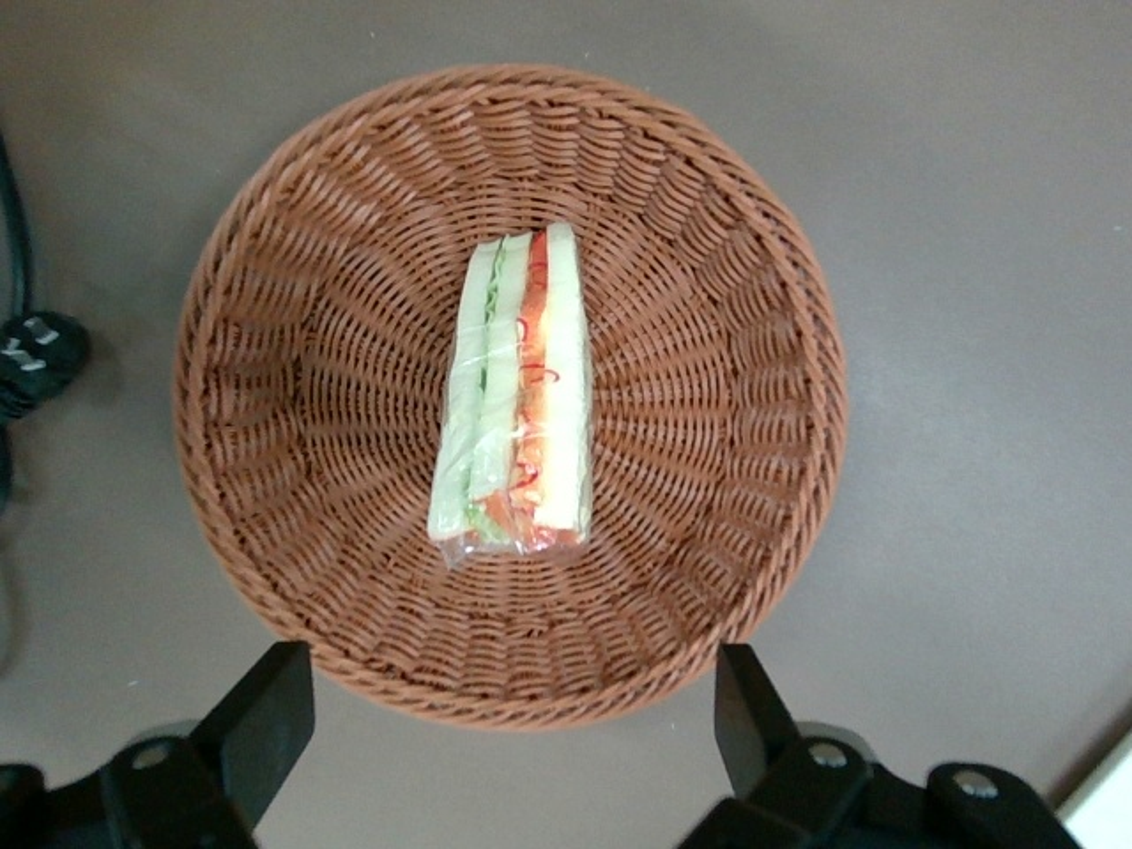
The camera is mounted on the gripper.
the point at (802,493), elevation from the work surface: 6.1 centimeters
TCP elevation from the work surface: 19.6 centimeters
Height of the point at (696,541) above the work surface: 1.9 centimeters
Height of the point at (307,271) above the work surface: 2.3 centimeters
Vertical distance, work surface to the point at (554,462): 12.0 centimeters
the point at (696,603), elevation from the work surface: 4.3 centimeters
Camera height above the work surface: 34.9 centimeters
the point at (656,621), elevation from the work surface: 3.5 centimeters
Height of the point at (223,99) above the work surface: 0.0 centimeters
